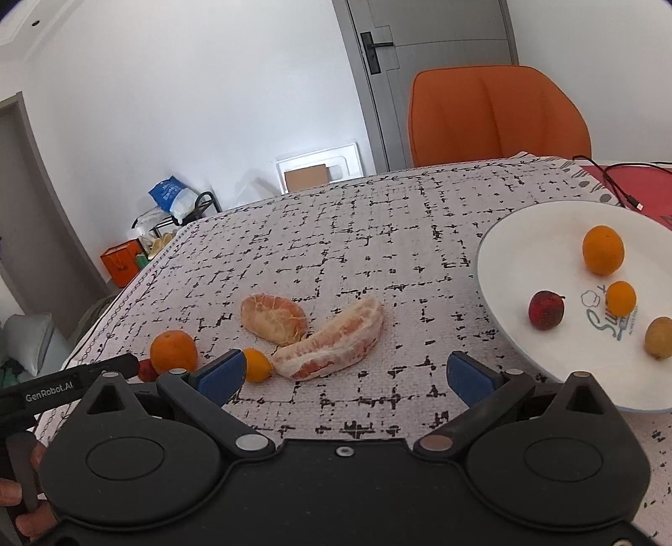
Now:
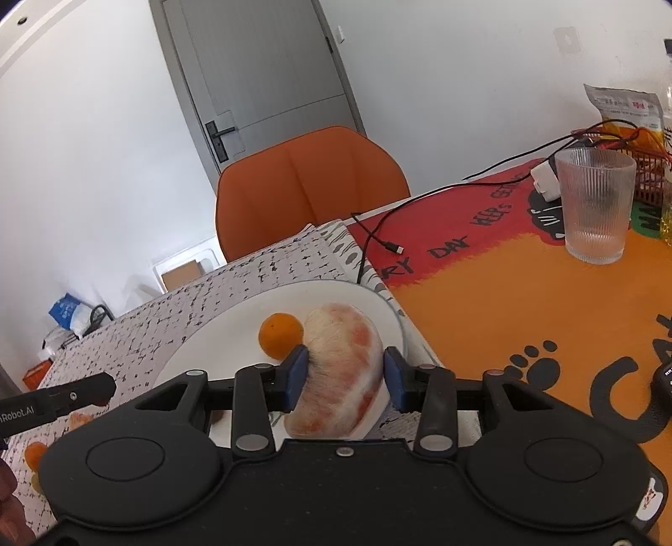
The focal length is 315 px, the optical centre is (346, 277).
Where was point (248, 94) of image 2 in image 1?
[408, 14]
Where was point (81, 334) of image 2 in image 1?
[181, 218]
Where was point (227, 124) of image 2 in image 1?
[384, 39]
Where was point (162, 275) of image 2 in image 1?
[285, 173]
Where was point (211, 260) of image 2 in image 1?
[341, 167]
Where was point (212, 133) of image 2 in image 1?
[367, 43]
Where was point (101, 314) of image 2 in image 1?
[207, 201]
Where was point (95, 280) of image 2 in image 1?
[207, 168]
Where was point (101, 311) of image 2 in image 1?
[207, 198]
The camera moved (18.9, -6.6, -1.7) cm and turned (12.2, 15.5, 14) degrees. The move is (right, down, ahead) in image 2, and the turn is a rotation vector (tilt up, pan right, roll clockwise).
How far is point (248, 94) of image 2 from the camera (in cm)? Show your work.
Match in image 1: (408, 14)
Lens distortion: too large to triangulate
Estimated depth ≈ 137.0 cm
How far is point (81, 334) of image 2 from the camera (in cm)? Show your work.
Match in image 1: (181, 218)
Lens distortion: too large to triangulate
Estimated depth ≈ 135.0 cm
